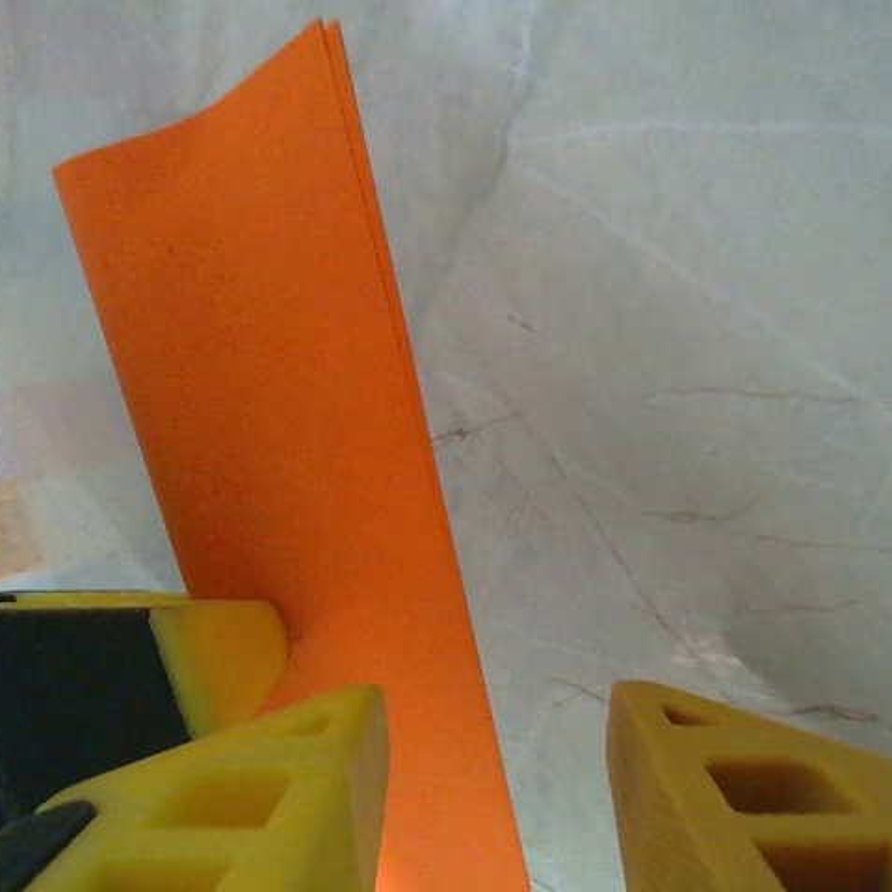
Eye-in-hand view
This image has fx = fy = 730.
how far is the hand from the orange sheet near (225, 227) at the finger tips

0.115m

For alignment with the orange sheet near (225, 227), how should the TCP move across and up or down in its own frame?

left: 0.056m and up: 0.047m

